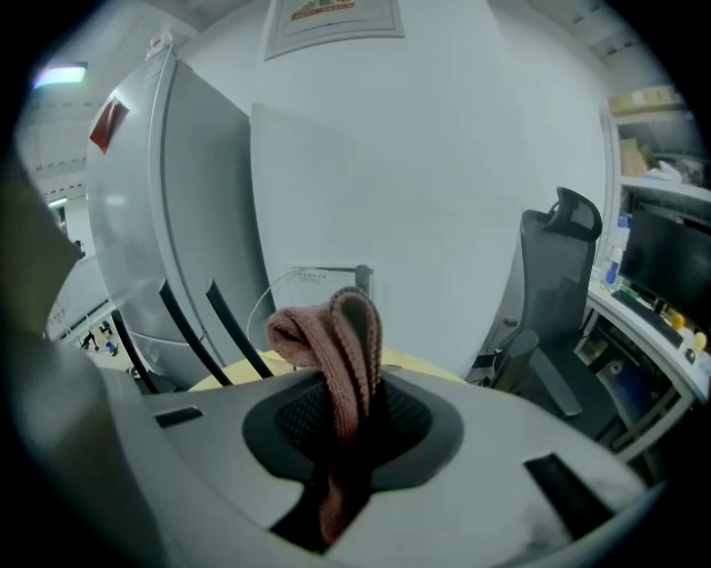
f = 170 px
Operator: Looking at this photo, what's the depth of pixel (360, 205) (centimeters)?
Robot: around 45.9cm
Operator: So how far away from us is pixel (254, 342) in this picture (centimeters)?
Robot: around 67.4cm
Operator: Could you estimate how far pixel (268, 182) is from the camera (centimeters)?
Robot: around 45.7cm
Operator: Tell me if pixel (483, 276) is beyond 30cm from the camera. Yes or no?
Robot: yes
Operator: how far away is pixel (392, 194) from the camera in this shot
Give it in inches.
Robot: around 17.1in
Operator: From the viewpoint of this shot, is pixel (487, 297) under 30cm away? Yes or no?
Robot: no
